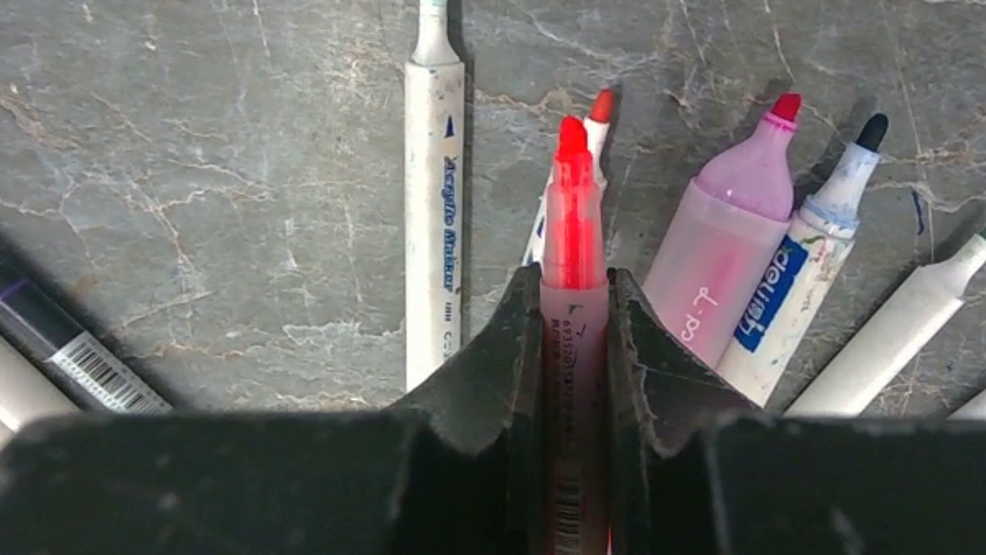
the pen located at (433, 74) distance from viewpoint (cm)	14.7
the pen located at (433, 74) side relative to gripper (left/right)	left
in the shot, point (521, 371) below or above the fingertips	below
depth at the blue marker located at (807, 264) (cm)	15.3
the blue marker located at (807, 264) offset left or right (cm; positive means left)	-4.9
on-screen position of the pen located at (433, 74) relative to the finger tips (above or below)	above
